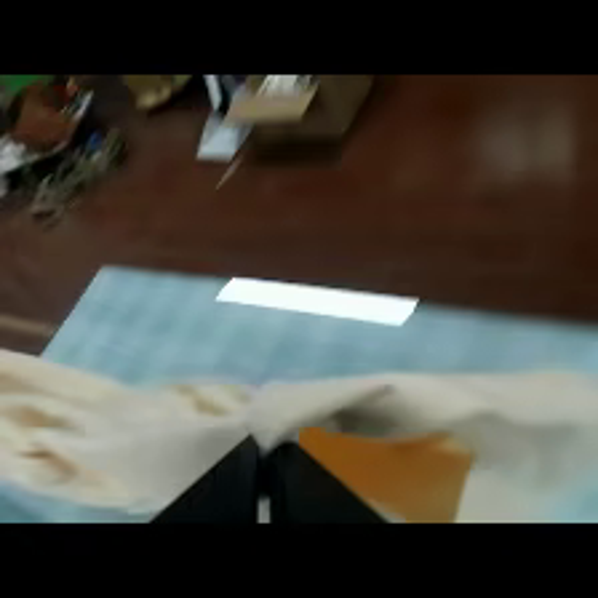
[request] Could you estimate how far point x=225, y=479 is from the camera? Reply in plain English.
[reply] Around 15.6 cm.
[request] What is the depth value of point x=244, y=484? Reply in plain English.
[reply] 15.4 cm or so.
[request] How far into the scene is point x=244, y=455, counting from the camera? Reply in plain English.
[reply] Close to 17.7 cm.
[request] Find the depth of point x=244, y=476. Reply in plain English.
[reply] The camera is 15.9 cm from point x=244, y=476.
